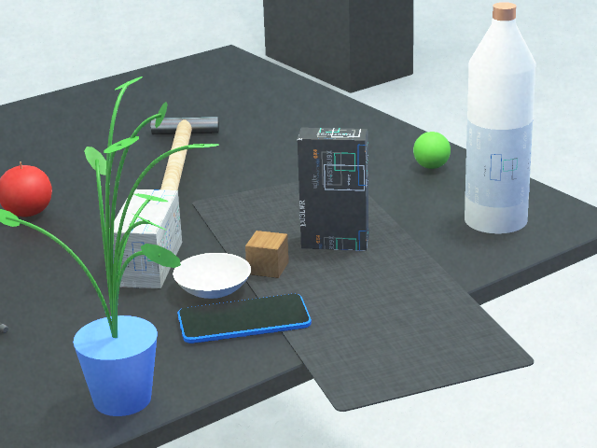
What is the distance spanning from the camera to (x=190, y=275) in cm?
167.7

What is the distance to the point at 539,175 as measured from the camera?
11.793 feet

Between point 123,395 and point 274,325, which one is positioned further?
point 274,325

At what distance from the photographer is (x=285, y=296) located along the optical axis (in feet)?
5.317

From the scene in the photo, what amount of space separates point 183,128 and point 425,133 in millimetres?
402

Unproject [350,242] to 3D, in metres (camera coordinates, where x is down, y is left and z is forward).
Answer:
(0.025, -0.070, 1.736)

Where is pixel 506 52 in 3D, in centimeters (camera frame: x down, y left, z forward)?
(-22.2, -26.9, 167.1)

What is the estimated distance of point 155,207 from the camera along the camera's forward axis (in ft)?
5.575

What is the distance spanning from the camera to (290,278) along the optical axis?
167.8 cm

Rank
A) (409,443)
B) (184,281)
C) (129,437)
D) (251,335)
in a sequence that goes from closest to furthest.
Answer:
(129,437), (251,335), (184,281), (409,443)

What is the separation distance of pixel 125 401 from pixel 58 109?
37.60 inches

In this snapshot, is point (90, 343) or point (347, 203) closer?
point (90, 343)

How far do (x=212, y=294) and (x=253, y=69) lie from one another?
866 mm

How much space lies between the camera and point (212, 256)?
5.557 feet

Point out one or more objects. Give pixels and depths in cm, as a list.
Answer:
- phone (243,318): 157.5 cm
- box (147,233): 163.4 cm

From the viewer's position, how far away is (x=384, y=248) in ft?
5.718

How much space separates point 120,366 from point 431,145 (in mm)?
736

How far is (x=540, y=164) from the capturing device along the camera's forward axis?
366.1cm
